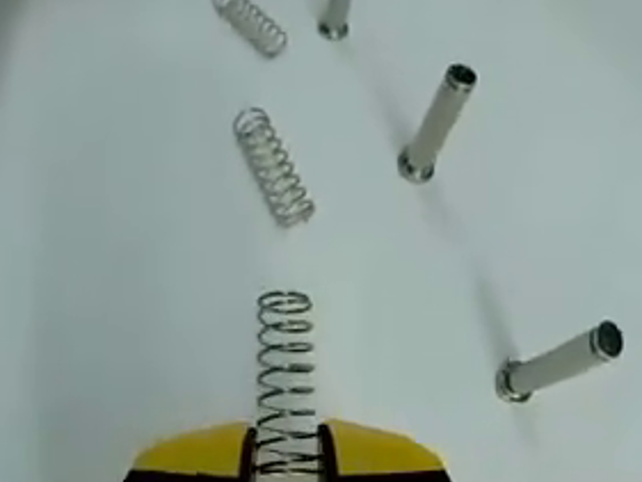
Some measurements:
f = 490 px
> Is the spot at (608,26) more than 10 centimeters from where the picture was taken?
Yes
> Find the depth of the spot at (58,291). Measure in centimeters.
Roughly 16 centimeters from the viewpoint.
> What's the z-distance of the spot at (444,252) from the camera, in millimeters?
It's about 196 millimeters away.
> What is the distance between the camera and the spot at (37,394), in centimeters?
Approximately 14 centimeters.
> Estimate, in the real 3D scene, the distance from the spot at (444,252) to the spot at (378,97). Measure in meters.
Best guess: 0.09 meters.
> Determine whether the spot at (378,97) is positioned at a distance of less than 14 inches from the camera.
Yes
